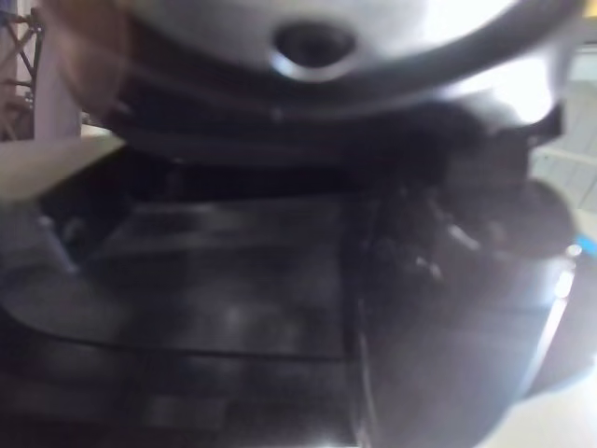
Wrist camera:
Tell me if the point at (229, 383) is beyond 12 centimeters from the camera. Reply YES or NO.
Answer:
NO.
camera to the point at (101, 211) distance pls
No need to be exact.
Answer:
The depth is 7 centimeters.
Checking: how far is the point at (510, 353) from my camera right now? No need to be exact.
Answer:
It's about 5 centimeters away.
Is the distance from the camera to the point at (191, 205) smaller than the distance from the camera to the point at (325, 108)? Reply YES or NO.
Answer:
NO.
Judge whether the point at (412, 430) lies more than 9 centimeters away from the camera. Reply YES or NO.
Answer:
NO.
